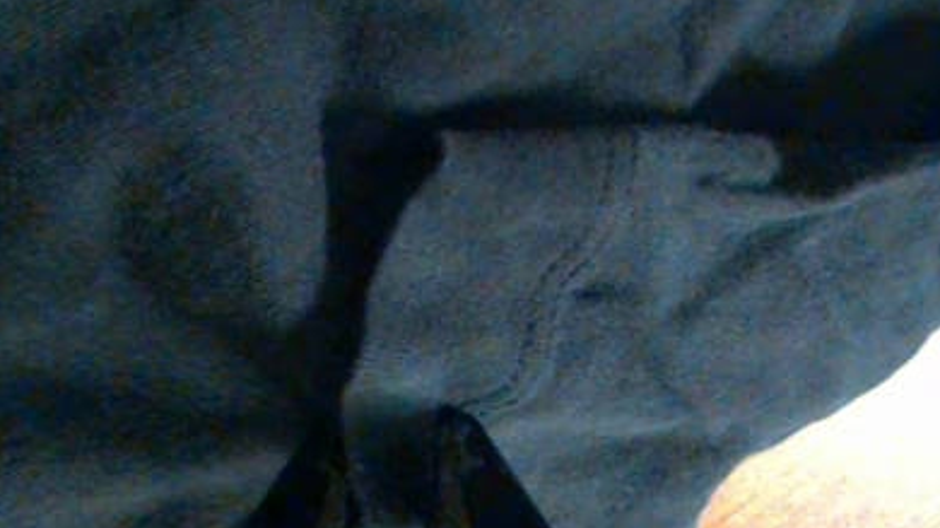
> Forward distance along the approach axis, fingertips to the dark fabric @ x=254, y=95 in centimeters? Digits only.
0.9
> Does the dark fabric @ x=254, y=95 lie left or right of the jaws?
left
